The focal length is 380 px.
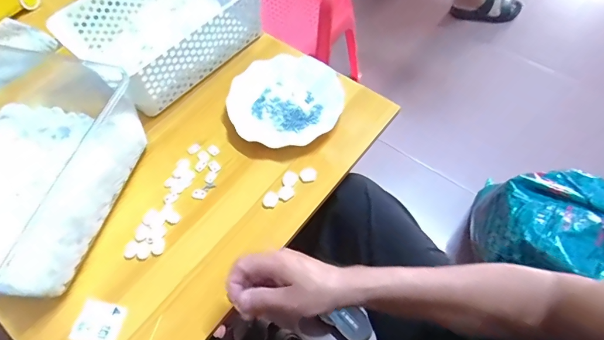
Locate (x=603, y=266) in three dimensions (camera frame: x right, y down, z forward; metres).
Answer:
(0.560, 0.179, 0.700)

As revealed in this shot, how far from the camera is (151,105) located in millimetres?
600

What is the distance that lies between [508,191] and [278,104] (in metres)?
0.547

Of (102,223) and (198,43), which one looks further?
(198,43)

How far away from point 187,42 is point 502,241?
0.705 meters

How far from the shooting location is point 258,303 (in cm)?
41.0

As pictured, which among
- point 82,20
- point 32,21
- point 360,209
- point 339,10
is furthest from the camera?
point 339,10

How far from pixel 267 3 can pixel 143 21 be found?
534 millimetres

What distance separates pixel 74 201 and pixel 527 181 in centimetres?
85.8

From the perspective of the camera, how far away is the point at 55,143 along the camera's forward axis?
57.7cm

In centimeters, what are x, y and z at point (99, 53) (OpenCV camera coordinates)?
(-35.6, -20.4, 66.0)

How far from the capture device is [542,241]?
0.730m

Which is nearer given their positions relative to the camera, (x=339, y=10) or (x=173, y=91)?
(x=173, y=91)

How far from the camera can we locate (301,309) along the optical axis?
1.277ft

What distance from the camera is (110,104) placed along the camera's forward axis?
48.8cm

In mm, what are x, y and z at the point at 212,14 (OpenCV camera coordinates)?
(-161, -279, 675)

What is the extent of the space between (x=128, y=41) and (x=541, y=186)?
2.897 ft

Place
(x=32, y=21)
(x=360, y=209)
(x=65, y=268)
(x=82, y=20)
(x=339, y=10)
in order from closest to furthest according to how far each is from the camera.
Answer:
(x=65, y=268) < (x=360, y=209) < (x=82, y=20) < (x=32, y=21) < (x=339, y=10)

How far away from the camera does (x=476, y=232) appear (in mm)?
858

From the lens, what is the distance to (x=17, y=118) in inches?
23.71

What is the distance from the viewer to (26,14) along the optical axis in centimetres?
77.7

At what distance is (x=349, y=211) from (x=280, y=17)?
31.12 inches

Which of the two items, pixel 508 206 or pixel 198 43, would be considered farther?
pixel 508 206
